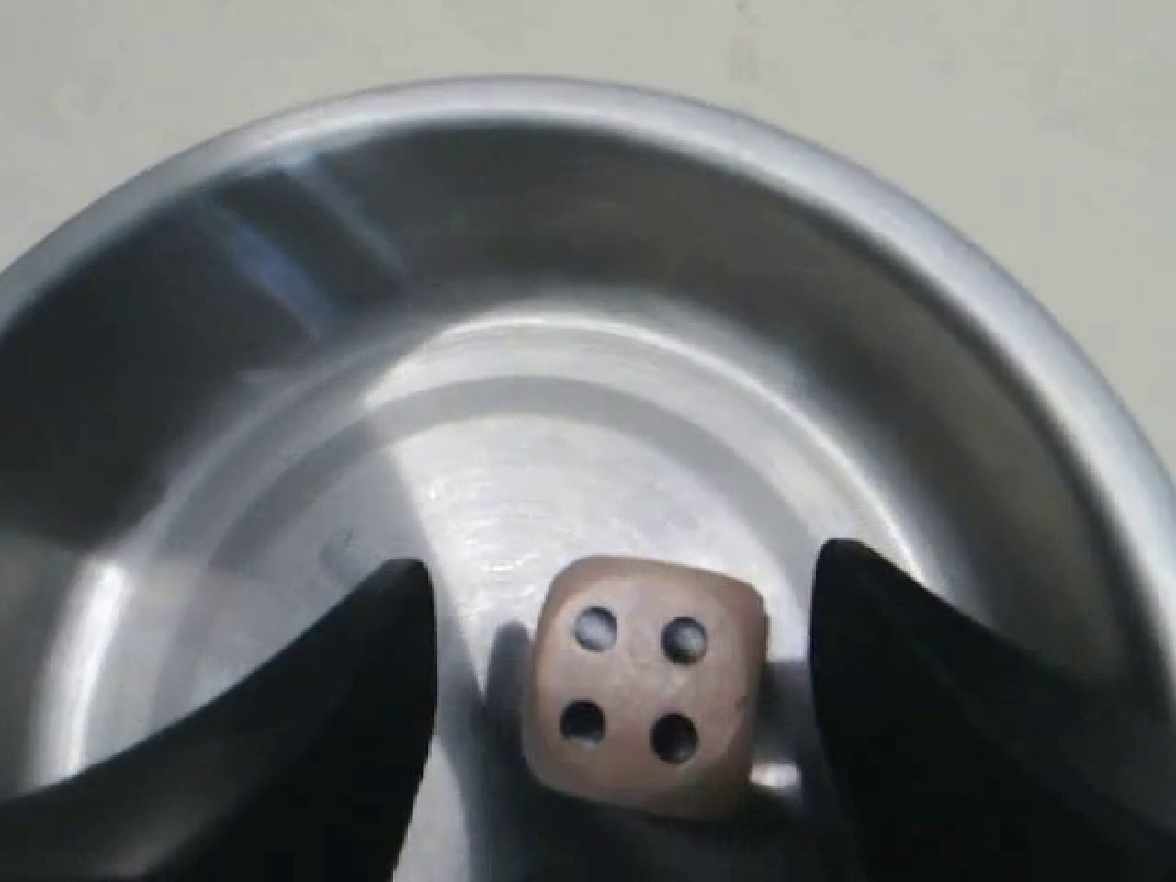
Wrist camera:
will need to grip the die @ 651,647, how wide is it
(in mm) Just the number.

29

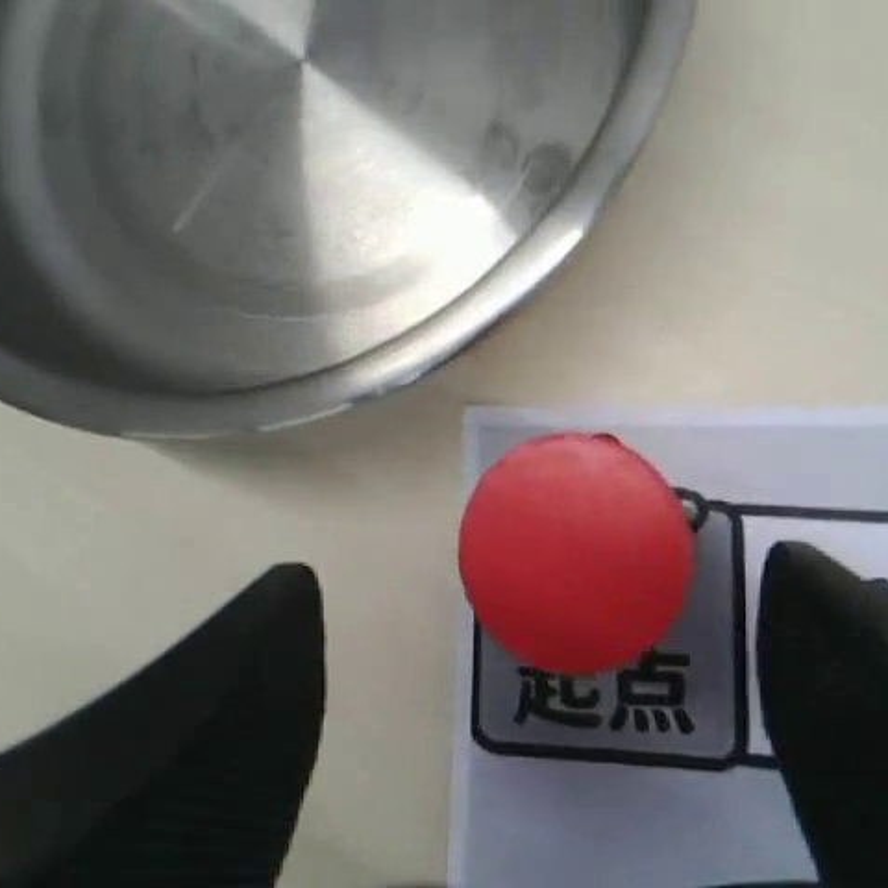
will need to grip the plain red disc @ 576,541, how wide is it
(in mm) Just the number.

34

